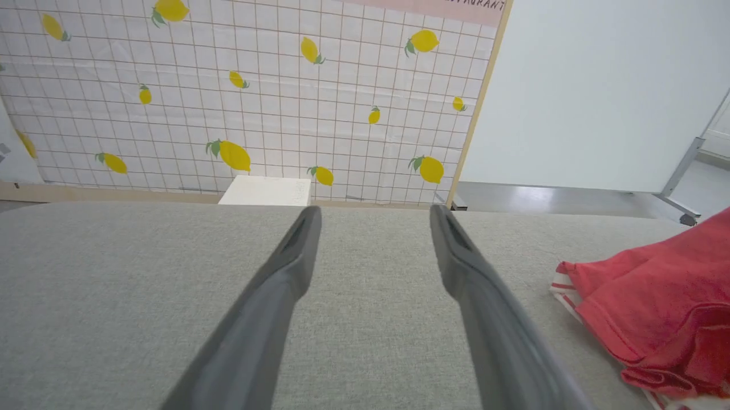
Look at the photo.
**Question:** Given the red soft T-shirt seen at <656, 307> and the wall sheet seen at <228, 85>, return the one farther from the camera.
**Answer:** the wall sheet

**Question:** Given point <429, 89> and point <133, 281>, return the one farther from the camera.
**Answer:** point <429, 89>

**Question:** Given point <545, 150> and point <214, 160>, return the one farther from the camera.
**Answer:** point <545, 150>

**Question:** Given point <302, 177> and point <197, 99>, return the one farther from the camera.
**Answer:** point <302, 177>

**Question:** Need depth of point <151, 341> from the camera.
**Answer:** 7.1 in

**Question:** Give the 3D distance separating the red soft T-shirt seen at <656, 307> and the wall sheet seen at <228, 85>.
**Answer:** 33.3 in

